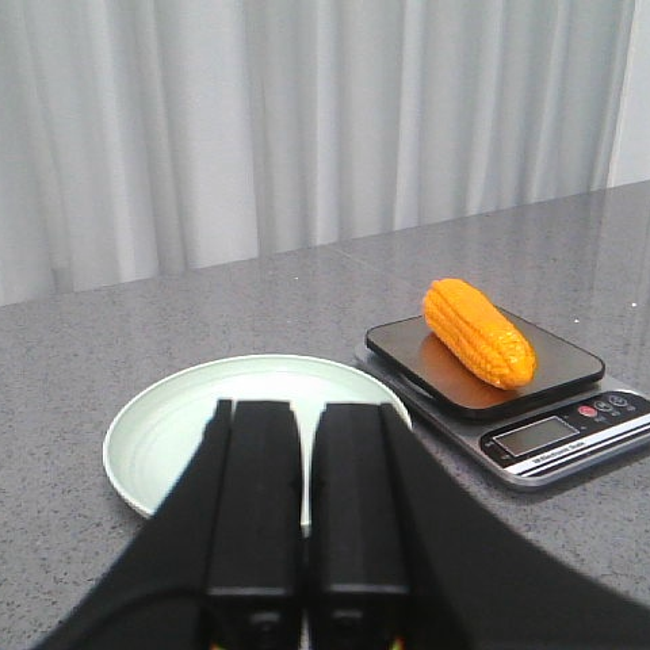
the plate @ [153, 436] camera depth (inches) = 18
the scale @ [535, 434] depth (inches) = 17
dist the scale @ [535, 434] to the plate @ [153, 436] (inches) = 10
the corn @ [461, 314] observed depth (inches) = 19
